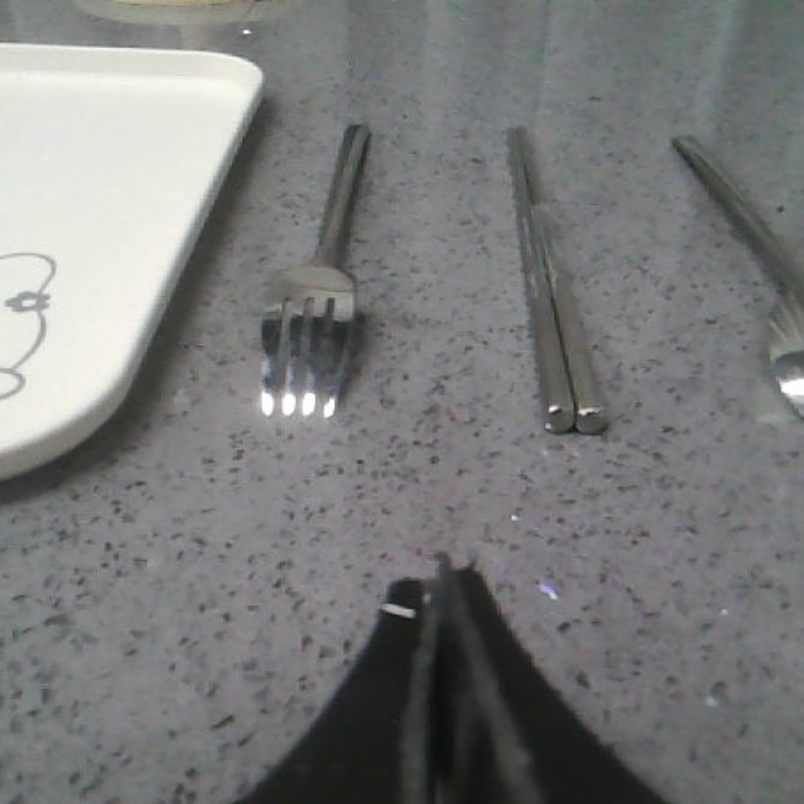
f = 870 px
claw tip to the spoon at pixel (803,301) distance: 18.6 cm
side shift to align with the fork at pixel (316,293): 3.2 cm left
